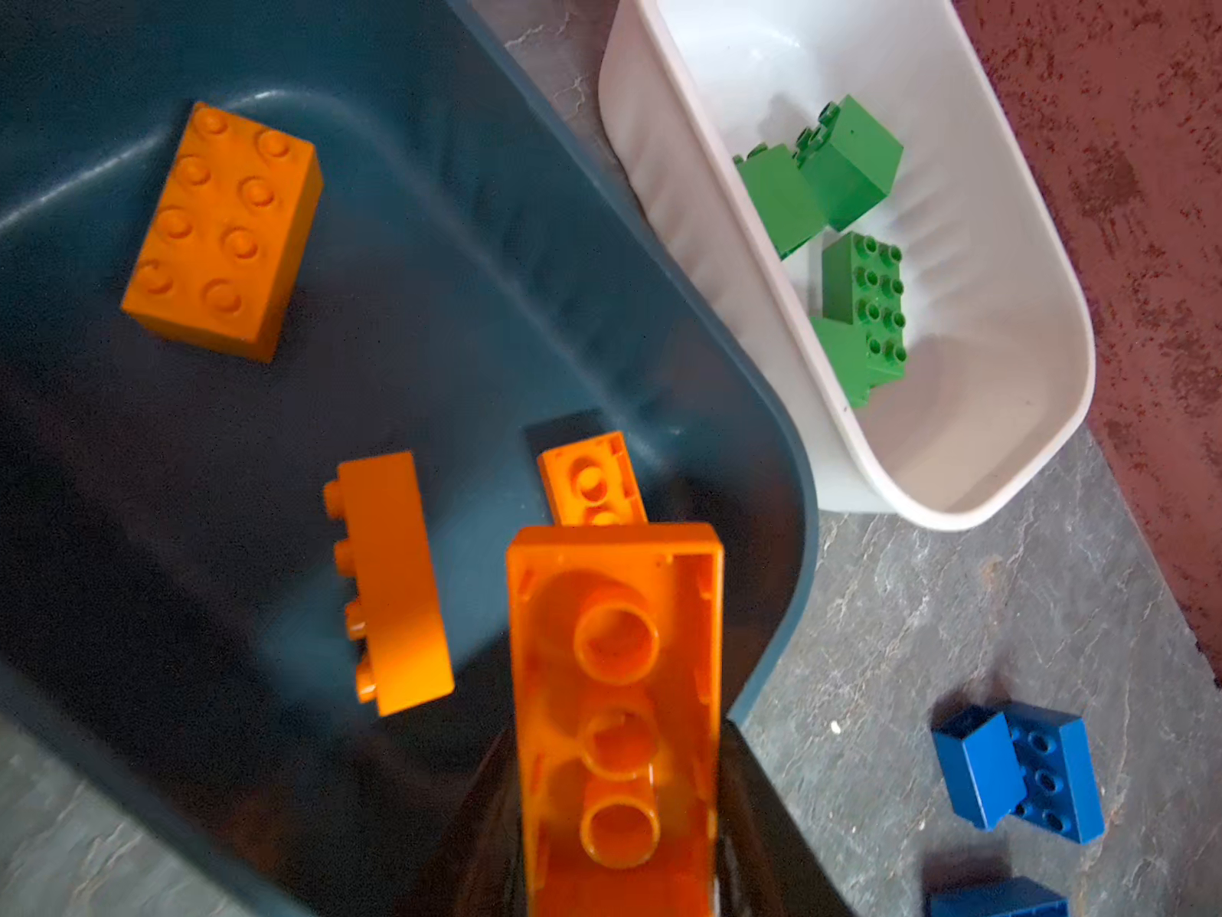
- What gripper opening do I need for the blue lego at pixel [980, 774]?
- About 1.4 inches
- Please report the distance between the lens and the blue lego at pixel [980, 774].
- About 9.3 inches
